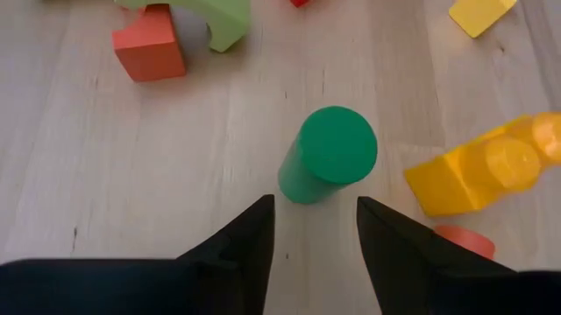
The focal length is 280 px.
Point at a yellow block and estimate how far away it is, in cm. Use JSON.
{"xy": [474, 13], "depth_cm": 20.3}
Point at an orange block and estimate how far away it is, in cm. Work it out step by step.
Location: (145, 43)
Opposite edges: (139, 19), (155, 80)
Size in pixels = sqrt((155 - 139)^2 + (80 - 19)^2) = 63 px
True size: about 3.1 cm
Depth = focal length * true size / size in pixels = 280 * 3.1 / 63 = 13.8 cm
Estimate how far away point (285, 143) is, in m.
0.17
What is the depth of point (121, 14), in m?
0.17
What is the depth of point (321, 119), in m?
0.10
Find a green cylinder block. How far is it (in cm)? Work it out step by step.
Location: (330, 160)
Opposite edges: (306, 120), (341, 188)
Size in pixels = sqrt((341 - 306)^2 + (188 - 120)^2) = 76 px
True size: about 2.8 cm
Depth = focal length * true size / size in pixels = 280 * 2.8 / 76 = 10.3 cm
